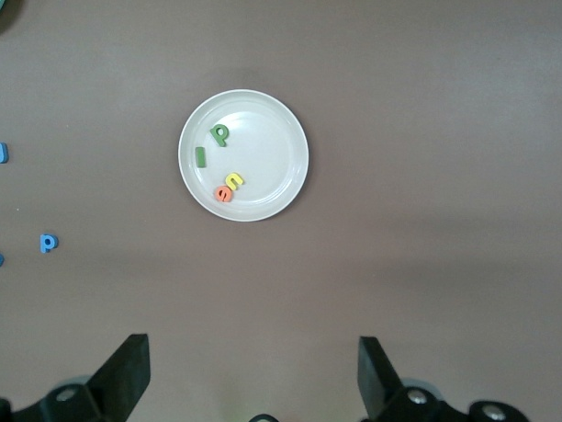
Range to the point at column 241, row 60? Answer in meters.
About 0.533 m

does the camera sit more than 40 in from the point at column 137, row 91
No

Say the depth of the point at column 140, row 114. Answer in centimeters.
About 55.8 cm

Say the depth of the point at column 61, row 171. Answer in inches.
About 23.0 in

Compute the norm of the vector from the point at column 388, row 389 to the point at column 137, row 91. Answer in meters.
About 0.564 m

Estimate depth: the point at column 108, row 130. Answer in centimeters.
About 56.6 cm

